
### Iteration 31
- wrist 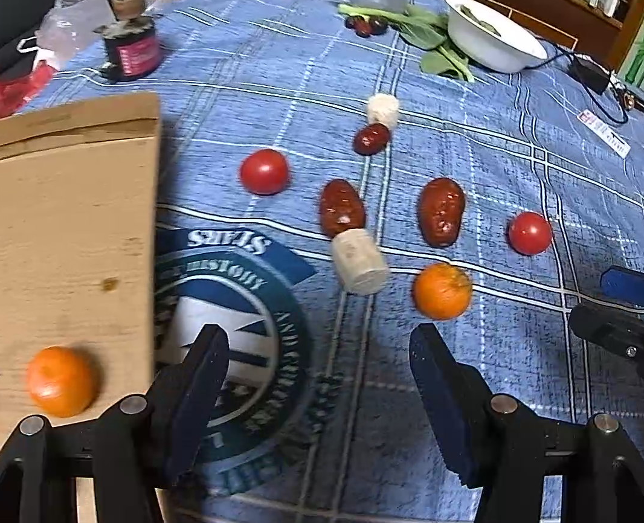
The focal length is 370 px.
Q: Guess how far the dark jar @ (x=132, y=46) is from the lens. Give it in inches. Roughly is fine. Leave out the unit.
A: 11
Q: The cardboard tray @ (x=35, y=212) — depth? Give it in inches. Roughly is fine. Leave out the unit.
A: 8
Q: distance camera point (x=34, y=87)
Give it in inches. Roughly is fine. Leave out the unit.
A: 21
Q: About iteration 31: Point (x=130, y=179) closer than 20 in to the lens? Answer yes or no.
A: yes

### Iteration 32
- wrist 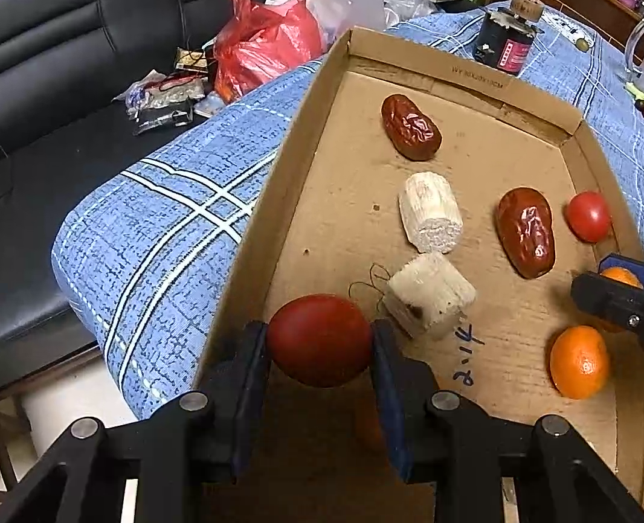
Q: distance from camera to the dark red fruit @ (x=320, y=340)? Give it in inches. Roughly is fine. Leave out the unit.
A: 4
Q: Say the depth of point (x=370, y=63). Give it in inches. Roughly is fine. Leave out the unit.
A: 10
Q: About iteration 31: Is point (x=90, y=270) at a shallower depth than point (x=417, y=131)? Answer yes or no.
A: yes
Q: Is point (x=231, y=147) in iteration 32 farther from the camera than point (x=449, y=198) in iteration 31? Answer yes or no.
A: no
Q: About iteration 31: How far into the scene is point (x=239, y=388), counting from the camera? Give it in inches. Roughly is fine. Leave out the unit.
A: 7
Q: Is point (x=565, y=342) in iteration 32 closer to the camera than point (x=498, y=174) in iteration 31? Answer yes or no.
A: yes
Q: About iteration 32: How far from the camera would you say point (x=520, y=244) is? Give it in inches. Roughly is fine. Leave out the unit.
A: 7
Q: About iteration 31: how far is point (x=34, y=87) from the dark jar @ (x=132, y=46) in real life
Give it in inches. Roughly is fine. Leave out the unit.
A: 19
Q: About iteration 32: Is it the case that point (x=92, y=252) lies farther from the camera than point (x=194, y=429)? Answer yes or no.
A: yes
